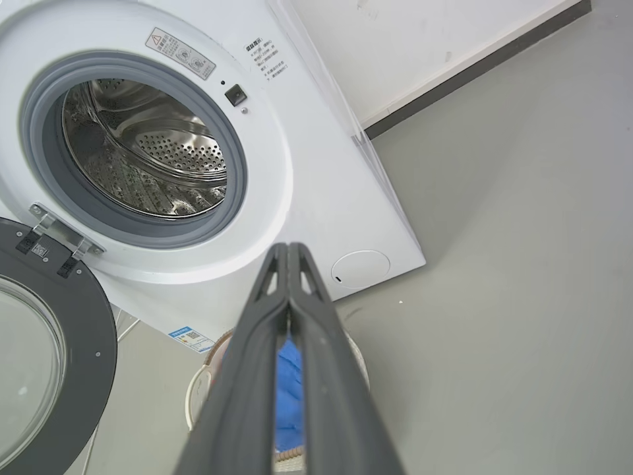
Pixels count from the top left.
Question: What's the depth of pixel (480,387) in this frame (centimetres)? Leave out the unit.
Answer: 51.3

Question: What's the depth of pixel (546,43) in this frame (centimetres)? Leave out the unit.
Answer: 94.2

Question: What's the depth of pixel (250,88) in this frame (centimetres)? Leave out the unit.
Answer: 41.9

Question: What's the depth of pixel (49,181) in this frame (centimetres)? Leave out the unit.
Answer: 49.0

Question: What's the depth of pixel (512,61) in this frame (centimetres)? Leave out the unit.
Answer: 97.3

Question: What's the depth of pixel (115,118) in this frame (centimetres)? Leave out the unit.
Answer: 74.8

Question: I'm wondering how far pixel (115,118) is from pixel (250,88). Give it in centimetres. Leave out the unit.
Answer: 53.4

